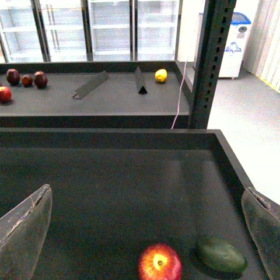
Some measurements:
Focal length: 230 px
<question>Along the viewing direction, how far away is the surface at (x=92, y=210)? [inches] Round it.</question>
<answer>It's about 23 in away.</answer>
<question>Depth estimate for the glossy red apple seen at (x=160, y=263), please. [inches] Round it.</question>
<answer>Close to 16 in.</answer>
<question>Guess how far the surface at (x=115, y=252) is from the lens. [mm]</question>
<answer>I'd estimate 490 mm.</answer>
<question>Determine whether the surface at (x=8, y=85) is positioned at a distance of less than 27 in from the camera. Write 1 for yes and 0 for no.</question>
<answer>0</answer>
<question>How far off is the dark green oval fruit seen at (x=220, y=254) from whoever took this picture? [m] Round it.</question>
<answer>That's 0.45 m.</answer>
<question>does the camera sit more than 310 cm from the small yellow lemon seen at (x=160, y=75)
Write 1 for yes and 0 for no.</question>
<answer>0</answer>
